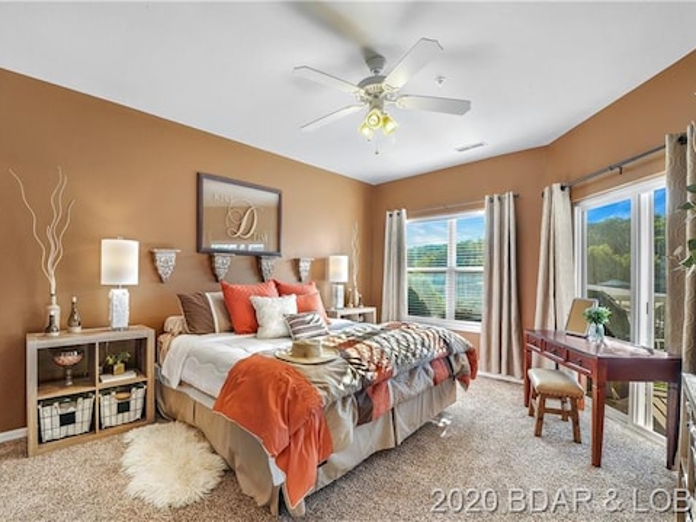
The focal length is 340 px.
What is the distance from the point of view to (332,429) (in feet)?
6.10

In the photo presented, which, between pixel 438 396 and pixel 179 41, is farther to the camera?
pixel 438 396

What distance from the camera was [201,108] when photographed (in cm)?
302

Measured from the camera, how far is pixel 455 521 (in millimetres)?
1775

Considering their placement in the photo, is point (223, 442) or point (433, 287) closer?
point (223, 442)

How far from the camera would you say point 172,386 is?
265 centimetres

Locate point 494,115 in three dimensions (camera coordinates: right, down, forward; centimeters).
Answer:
(132, -131, 316)

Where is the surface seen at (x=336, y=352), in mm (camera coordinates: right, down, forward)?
(-78, 593, 2223)

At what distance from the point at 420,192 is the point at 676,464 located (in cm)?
375

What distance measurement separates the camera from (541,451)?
2.46 meters

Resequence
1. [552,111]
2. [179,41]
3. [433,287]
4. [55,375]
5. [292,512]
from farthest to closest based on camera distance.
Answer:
[433,287]
[552,111]
[55,375]
[179,41]
[292,512]

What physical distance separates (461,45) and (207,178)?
2.58 meters

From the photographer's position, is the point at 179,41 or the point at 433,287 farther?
the point at 433,287

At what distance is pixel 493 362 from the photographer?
13.6 ft

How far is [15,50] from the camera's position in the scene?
2.22 meters

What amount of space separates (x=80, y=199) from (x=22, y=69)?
96 cm

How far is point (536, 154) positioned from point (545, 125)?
650 millimetres

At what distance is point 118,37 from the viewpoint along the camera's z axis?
2098mm

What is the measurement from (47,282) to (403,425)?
290 cm

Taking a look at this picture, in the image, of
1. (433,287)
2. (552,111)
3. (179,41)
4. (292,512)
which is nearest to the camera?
(292,512)

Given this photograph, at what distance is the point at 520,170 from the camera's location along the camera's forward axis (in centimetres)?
410

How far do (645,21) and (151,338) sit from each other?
387cm

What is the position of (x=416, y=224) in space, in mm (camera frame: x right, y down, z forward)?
(1020, -542, 5211)
